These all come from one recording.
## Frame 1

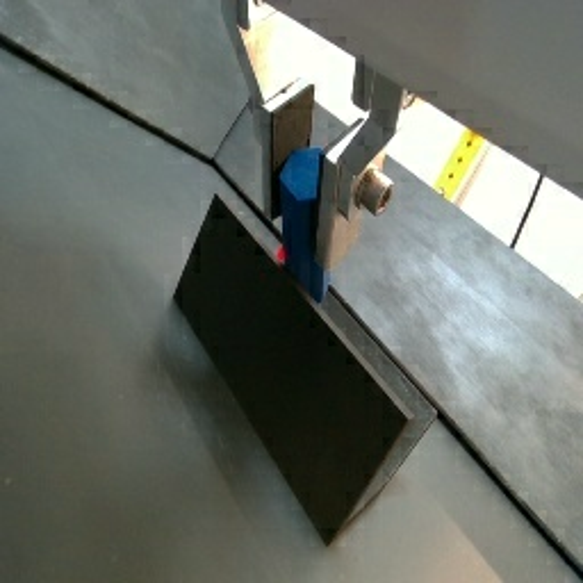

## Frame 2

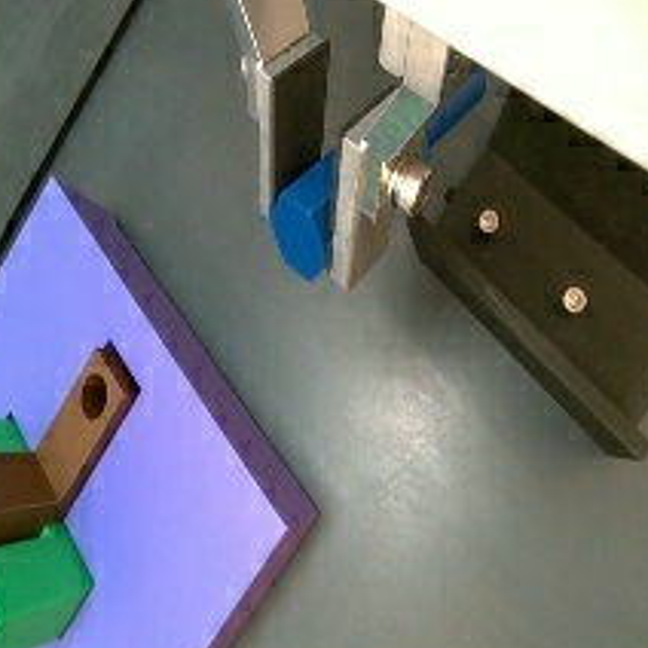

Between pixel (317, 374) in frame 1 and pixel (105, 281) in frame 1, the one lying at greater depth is pixel (105, 281) in frame 1.
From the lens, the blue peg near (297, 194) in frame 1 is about 13.5 cm away.
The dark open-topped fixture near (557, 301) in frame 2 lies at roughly 24.6 cm from the camera.
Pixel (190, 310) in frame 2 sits 31.9 cm from the camera.
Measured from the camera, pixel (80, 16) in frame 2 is 35.2 cm away.
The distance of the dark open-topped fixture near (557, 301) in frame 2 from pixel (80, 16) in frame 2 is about 36.2 cm.
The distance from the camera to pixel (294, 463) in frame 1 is 14.3 cm.
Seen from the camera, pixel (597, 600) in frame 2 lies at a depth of 23.2 cm.
